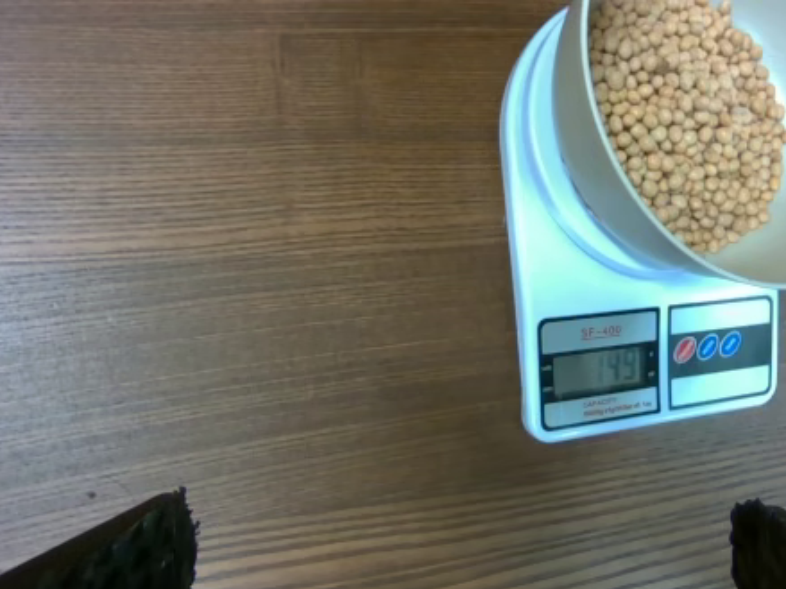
How far must the arm move sideways so the gripper is aligned with the white kitchen scale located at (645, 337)? right by 3.3 inches
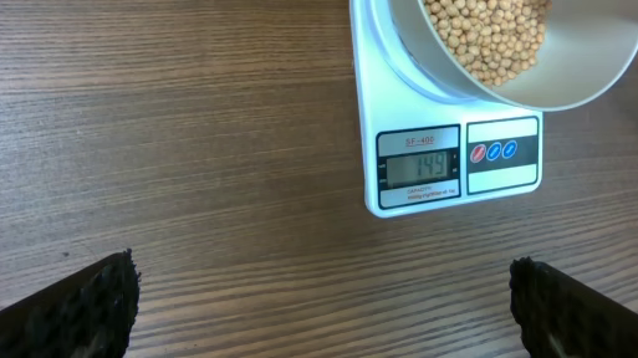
How far must the arm move sideways so the gripper is aligned with the white bowl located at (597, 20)? right by 6.8 inches
